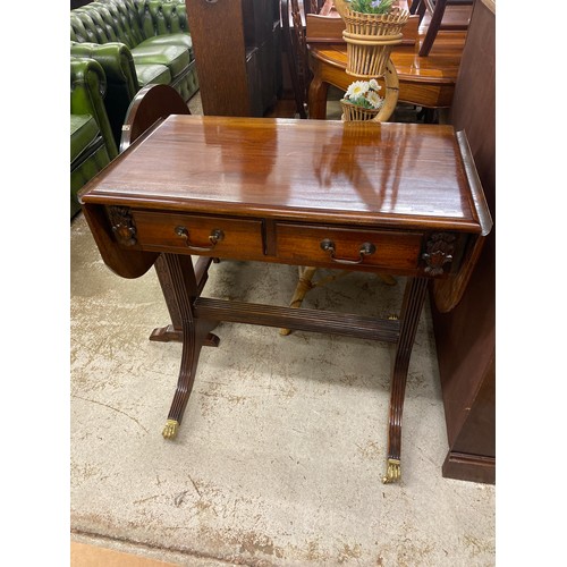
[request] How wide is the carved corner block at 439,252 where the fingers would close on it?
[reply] That'd be about 0.06m.
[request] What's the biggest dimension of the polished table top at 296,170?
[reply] 0.91m.
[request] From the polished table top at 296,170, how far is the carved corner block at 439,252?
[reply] It comes to 0.39m.
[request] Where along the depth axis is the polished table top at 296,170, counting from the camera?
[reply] Looks like 1.35m.
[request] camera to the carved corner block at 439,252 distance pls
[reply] Depth: 1.23m.
